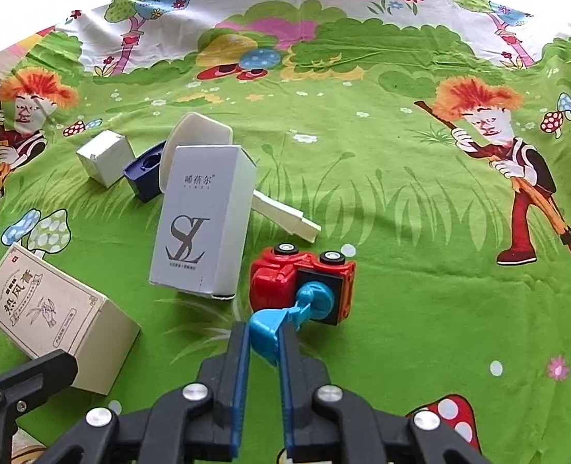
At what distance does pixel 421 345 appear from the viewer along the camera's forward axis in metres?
0.16

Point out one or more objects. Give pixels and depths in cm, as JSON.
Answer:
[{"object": "SL carton", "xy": [204, 220], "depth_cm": 16.3}, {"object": "overturned red toy car", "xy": [302, 278], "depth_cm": 14.9}]

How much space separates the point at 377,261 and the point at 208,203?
11.0 centimetres

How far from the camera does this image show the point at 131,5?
399mm

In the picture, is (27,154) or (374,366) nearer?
(374,366)

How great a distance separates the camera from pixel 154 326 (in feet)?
0.58

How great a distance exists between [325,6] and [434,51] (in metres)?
0.17

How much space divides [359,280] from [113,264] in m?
0.17

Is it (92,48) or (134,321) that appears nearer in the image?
(134,321)

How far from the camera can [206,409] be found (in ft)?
0.22

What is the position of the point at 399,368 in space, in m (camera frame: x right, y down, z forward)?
(0.063, 0.074, 0.154)

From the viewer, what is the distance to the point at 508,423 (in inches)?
4.84

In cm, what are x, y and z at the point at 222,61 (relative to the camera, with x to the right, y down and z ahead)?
(-8.4, -23.9, 39.0)

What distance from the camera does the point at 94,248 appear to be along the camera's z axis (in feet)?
0.72

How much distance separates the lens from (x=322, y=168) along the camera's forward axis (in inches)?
9.92

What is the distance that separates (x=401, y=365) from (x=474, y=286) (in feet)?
0.24

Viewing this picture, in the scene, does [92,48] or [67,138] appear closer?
[67,138]

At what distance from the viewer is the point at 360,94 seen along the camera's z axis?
1.072 ft
